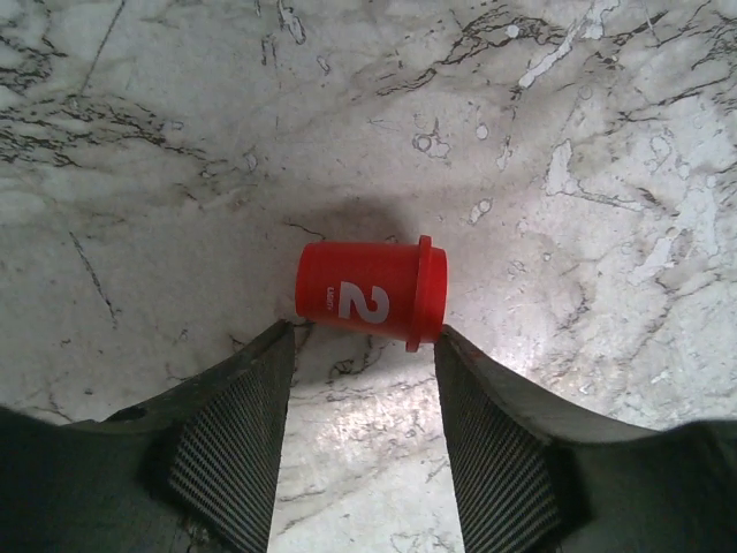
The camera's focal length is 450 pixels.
The distance between the lens and the point at 172,188 is 147mm.
The camera is separated from the point at 656,404 by 180mm.
The camera's distance to the point at 290,402 comes out to 163mm.
Seen from the camera, the point at 251,42 lies at a depth of 142mm.
